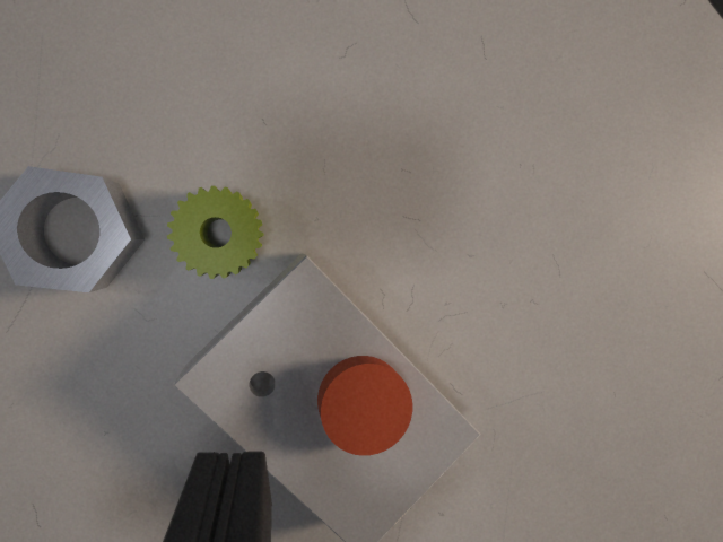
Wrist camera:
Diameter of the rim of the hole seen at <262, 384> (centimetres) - 0.9 centimeters
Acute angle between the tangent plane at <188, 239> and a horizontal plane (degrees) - 0°
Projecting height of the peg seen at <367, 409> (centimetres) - 1.2 centimeters
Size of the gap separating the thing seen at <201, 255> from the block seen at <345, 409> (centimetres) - 1.1 centimeters
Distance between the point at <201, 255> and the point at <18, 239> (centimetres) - 5.7 centimeters
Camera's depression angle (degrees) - 79°
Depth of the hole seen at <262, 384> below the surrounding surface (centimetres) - 0.7 centimeters
